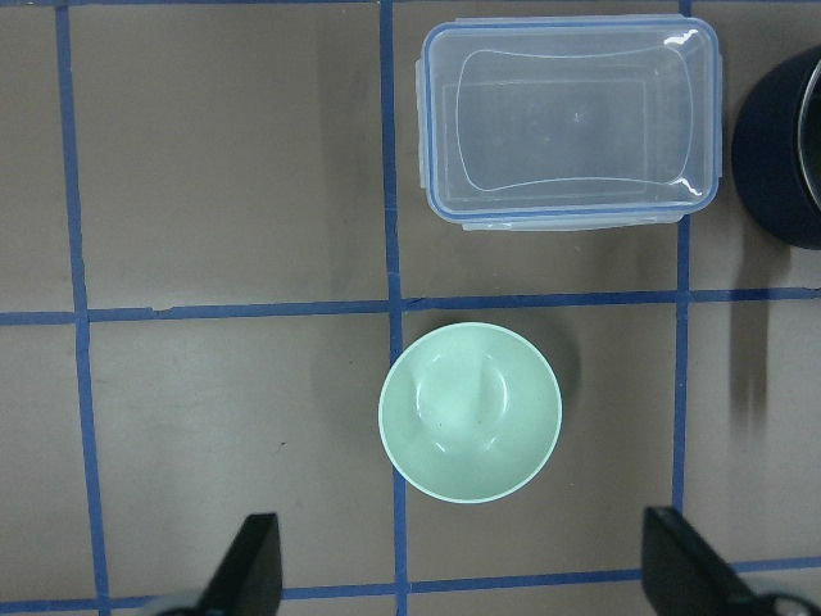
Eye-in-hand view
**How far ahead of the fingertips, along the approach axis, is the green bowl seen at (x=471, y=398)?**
0.315 metres.

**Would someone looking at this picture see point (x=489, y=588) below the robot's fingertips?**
Yes.

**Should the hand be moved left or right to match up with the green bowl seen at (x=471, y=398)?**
Right.

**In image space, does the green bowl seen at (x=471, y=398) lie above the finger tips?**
Yes.

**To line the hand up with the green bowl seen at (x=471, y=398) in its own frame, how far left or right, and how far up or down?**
0.034 metres right / 0.050 metres down.

